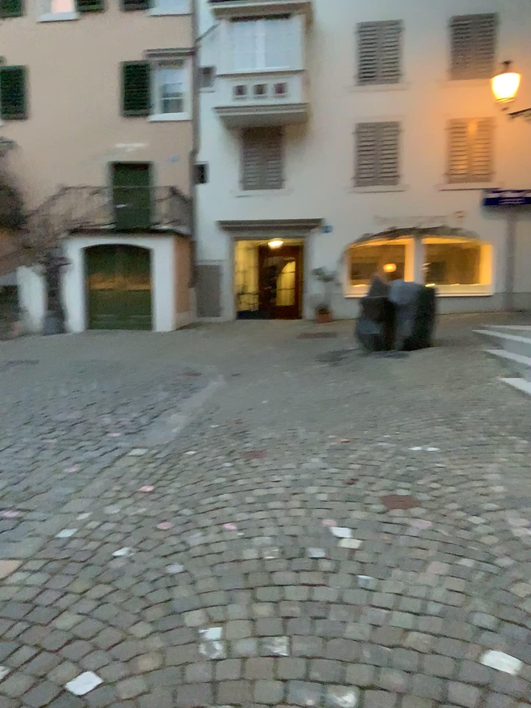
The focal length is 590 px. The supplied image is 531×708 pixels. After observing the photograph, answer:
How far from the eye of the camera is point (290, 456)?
4.03m

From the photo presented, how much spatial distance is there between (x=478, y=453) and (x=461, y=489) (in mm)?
680

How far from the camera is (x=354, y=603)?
7.32ft

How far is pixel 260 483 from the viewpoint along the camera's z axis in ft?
11.6

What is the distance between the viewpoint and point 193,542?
2.76 m

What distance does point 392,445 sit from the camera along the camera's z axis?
13.7ft

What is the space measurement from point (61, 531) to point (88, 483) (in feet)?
2.20

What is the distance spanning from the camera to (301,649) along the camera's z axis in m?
1.98

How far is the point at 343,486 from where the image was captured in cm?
342

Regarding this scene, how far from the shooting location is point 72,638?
2064mm

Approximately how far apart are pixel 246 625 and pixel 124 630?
17.2 inches

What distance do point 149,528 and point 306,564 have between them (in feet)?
2.82

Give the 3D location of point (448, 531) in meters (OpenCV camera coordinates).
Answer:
(0.88, 0.88, 2.80)

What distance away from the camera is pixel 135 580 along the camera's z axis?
2.43 m

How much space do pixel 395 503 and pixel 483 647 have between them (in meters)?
1.20

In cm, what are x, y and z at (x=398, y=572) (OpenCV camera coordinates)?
(56, 94, 244)

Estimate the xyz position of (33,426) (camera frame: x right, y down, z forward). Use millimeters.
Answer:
(-1937, 668, 4918)
